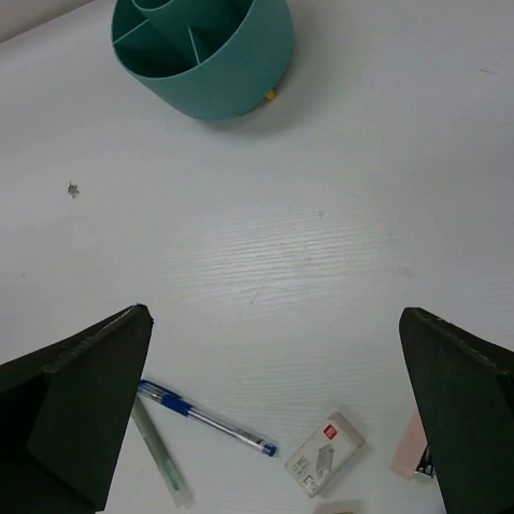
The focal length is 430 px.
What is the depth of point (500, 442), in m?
0.082
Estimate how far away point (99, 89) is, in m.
0.505
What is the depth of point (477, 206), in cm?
31.2
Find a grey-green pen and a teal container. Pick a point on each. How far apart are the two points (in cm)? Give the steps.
Grey-green pen: pixel (180, 491), depth ~ 36.1 cm
Teal container: pixel (215, 72), depth ~ 33.4 cm
Offset across the image ~ 34.9 cm
Depth offset = 36.1 - 33.4 = 2.7 cm
Distance = sqrt(offset across the image**2 + depth offset**2) = sqrt(34.9**2 + 2.7**2) = 35.0 cm
